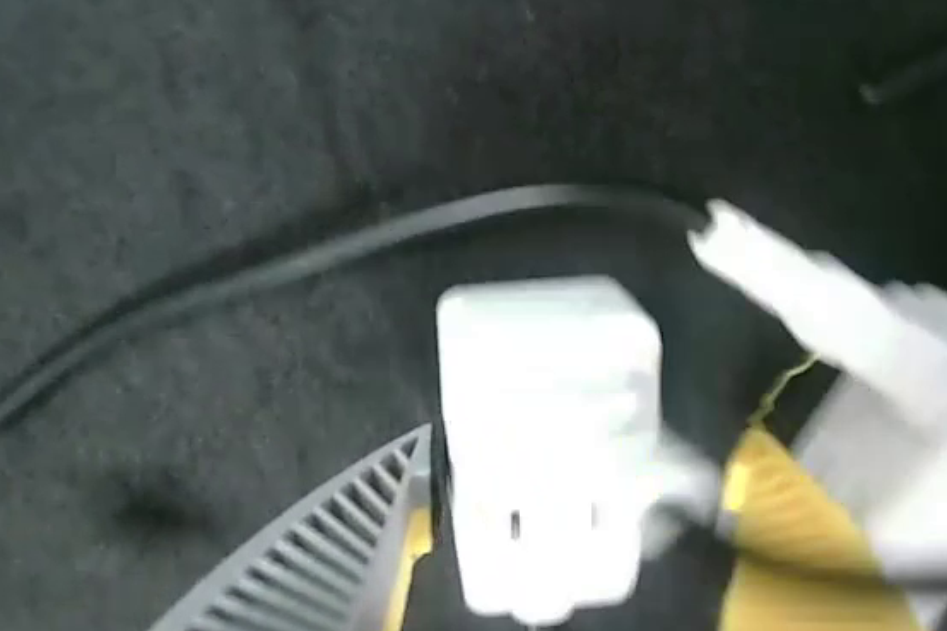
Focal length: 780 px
Could you tell me whether the white socket block near (549, 424) would fit into a gap 5 centimetres wide? Answer: yes
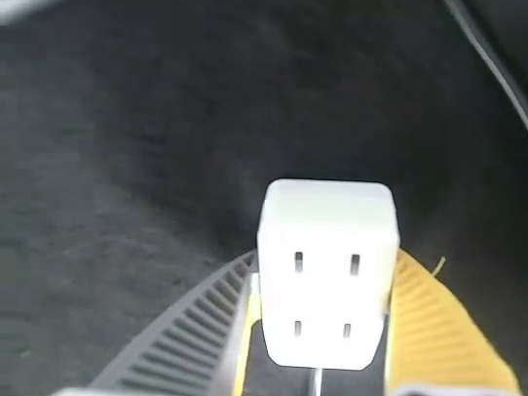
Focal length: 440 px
Could you tell me whether the white outlet block near (326, 273) would fit into a gap 1 centimetre wide? Answer: no
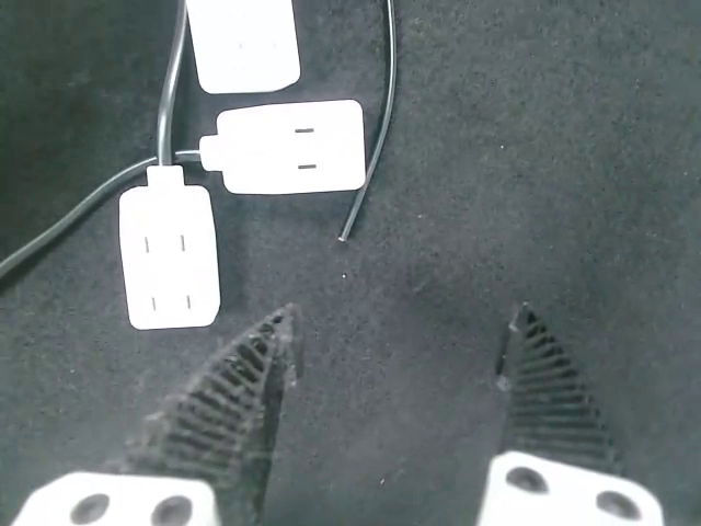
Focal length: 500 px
Could you tell me whether the white two-slot socket near (284, 147) would fit into a gap 1 centimetre wide? Answer: no
